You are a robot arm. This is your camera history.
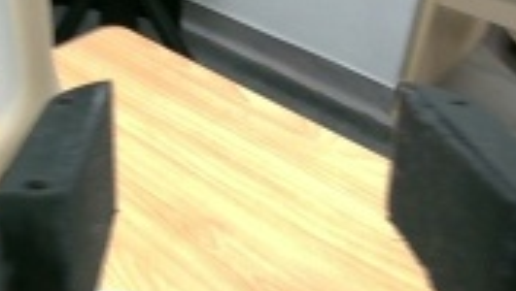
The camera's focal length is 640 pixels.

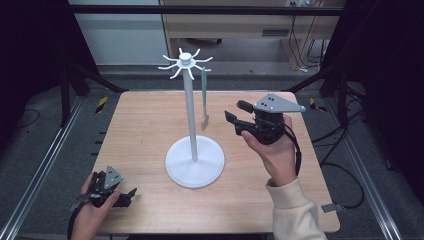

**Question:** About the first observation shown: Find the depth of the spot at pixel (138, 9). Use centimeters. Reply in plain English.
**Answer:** I'd estimate 170.5 centimetres.

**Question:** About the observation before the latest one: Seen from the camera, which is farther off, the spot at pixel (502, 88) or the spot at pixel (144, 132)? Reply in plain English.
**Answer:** I think the spot at pixel (502, 88).

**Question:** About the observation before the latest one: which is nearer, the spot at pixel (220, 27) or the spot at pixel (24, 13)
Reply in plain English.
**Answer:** Should be the spot at pixel (24, 13).

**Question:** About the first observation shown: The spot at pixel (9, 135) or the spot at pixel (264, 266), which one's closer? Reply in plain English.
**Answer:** That would be the spot at pixel (9, 135).

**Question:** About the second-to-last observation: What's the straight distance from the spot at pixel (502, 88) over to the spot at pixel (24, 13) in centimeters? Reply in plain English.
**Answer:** The distance is about 191.1 centimetres.

